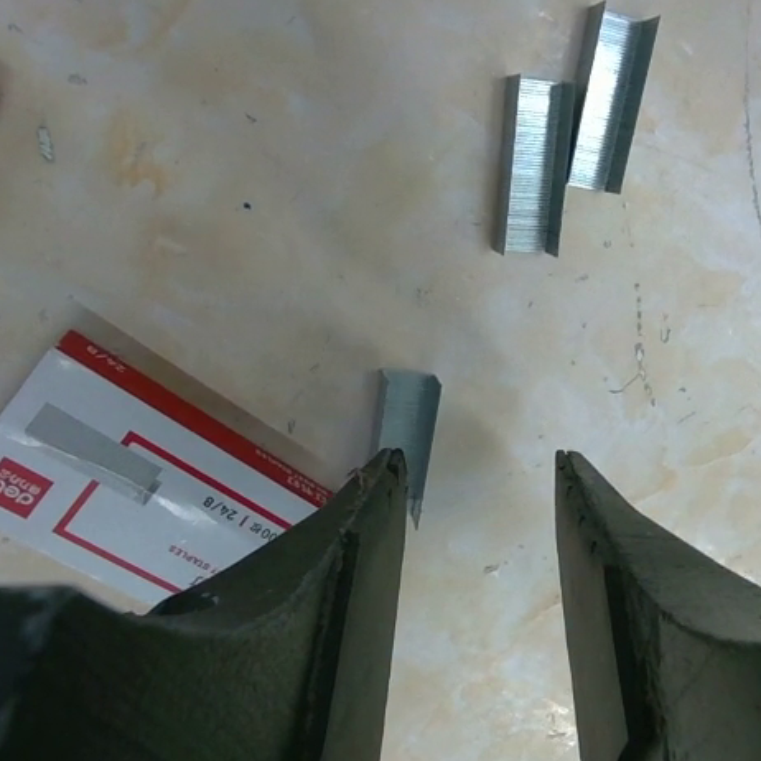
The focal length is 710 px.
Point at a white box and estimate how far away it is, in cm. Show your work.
Location: (150, 531)
Opposite edges: (88, 572), (192, 406)
Apparent size = √((192 - 88)² + (572 - 406)²) = 196 px
Physical size ≈ 4.0 cm
Distance = focal length · physical size / apparent size = 710 · 4.0 / 196 = 14.5 cm
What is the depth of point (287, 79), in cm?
13.7
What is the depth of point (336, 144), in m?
0.143
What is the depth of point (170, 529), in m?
0.146
